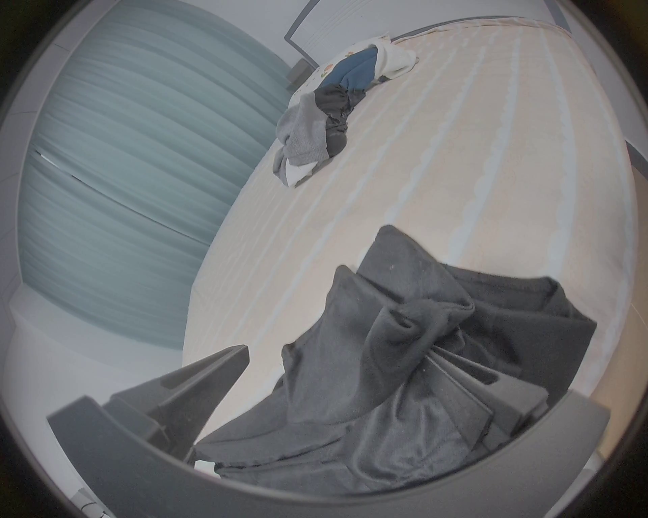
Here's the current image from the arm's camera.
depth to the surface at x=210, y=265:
85.4 centimetres.
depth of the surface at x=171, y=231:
119.6 centimetres.
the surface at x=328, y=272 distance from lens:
21.2 centimetres.
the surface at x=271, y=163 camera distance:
72.6 centimetres.
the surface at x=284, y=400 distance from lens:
16.4 centimetres.
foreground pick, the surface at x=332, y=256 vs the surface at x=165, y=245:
The surface at x=332, y=256.
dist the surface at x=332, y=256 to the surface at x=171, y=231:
166.0 centimetres.
